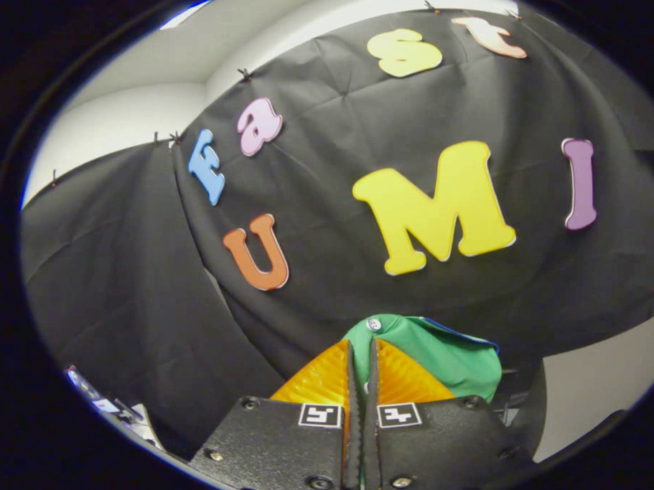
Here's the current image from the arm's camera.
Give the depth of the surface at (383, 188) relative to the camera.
Approximately 56.6 centimetres.
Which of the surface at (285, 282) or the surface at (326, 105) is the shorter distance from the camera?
The surface at (326, 105).
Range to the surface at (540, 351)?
Approximately 48.6 centimetres.
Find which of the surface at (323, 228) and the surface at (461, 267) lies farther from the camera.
The surface at (323, 228).
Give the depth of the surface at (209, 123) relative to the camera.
Approximately 81.0 centimetres.
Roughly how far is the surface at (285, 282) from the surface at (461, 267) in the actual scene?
Approximately 59.2 centimetres.
